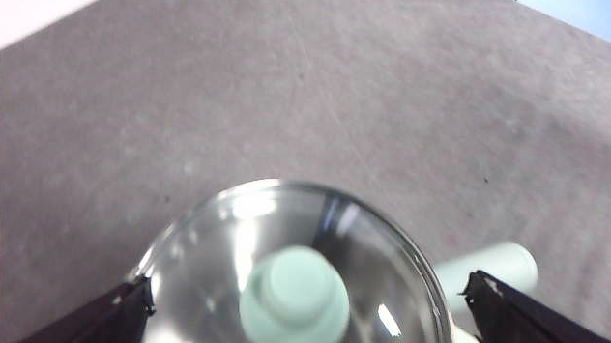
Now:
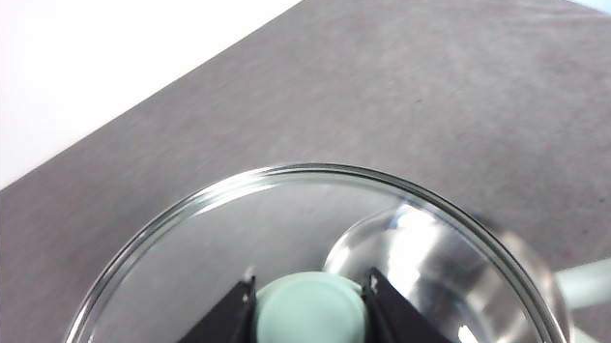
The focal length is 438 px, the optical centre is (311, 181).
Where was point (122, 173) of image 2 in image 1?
out of view
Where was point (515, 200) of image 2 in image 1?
[399, 183]
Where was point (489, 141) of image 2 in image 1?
[374, 120]
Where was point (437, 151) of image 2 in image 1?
[319, 131]
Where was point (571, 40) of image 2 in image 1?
[459, 16]
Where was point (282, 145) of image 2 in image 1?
[137, 126]
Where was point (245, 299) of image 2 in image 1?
on the gripper
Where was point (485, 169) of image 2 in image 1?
[370, 151]
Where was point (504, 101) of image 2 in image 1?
[390, 78]
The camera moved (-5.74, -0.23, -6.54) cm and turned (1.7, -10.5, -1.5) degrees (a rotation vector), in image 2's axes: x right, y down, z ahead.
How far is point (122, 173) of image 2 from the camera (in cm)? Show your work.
Match in image 1: out of view, so can't triangulate
Estimated depth: about 53.4 cm
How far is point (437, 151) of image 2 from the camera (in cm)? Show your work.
Match in image 1: (319, 131)
Lens distortion: small
Without the rotation = (319, 131) rotated by (-1.7, 10.5, 1.5) degrees = (402, 145)
Parallax in x = 402 - 437 = -35 px
Pixels from centre = 402 - 311 = 91 px
Depth = (focal length * move right - pixels from centre * move ahead) / parallax = (438 * (-5.74) - 91 * (-6.54)) / (-35) = (-2514.12 - (-595.14)) / (-35) = -1918.98 / (-35) = 54.8 cm
